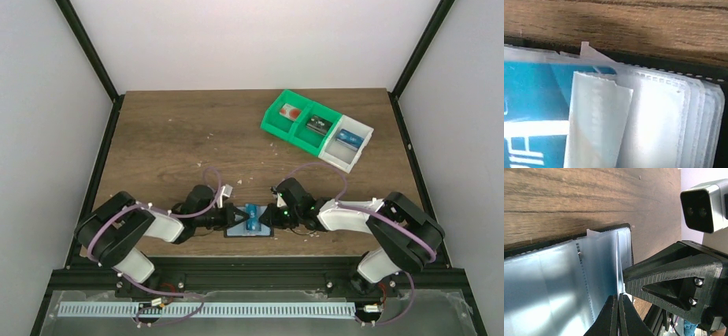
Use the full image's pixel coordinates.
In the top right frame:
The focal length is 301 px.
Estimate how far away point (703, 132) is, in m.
0.07
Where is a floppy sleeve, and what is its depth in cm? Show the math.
Location: (592, 133)
Edge pixels: (565, 157), (615, 166)
Size in the image = sqrt((615 - 565)^2 + (166 - 157)^2) = 51 px
Real size ≈ 1.6 cm
Depth = focal length * real size / size in the image = 301 * 1.6 / 51 = 9.4 cm
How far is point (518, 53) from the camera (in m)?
0.12
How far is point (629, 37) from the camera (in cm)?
9.7
